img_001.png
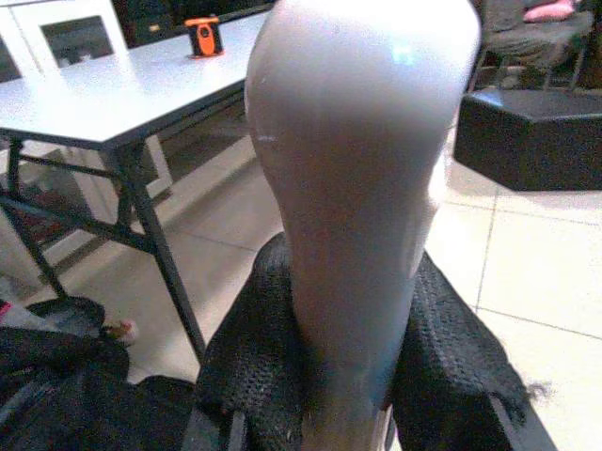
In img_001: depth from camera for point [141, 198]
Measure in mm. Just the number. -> 585
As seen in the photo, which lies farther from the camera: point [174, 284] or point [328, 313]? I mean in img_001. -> point [174, 284]
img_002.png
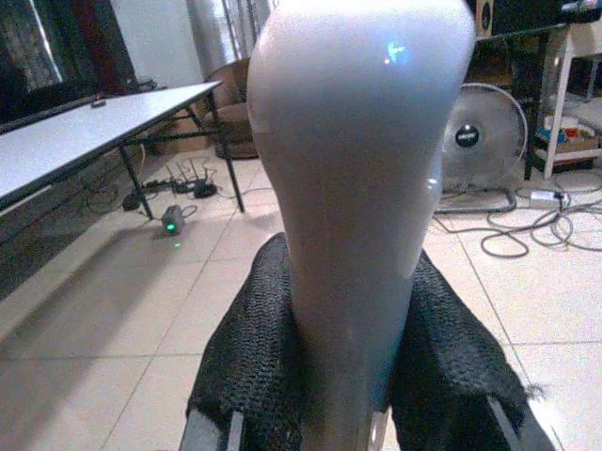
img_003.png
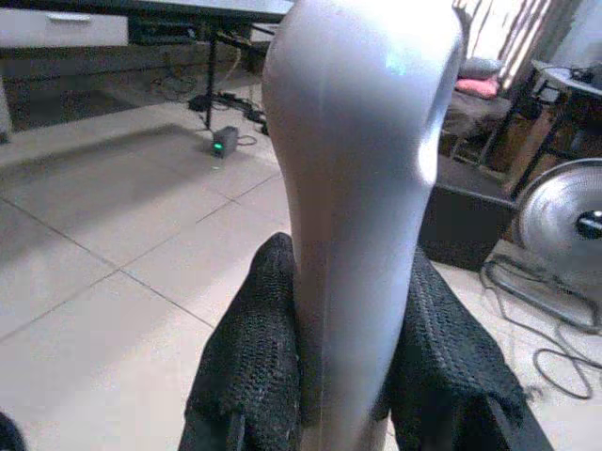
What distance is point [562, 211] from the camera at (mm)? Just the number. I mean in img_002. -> 1430
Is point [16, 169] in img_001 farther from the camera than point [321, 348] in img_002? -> yes
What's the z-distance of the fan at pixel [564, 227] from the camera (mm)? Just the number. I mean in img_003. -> 1183
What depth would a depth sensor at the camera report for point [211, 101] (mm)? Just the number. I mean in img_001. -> 621
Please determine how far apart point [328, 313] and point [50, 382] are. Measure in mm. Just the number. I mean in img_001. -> 849
